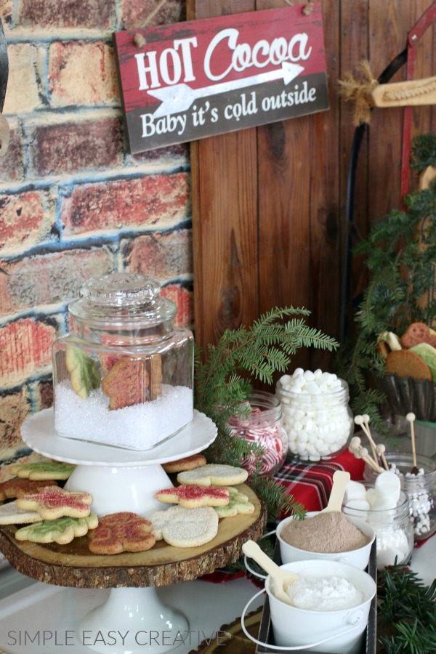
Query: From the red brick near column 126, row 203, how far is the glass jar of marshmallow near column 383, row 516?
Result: 1.7 ft
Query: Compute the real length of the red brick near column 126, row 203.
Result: 0.5 ft
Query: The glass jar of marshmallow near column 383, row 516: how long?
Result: 0.3 ft
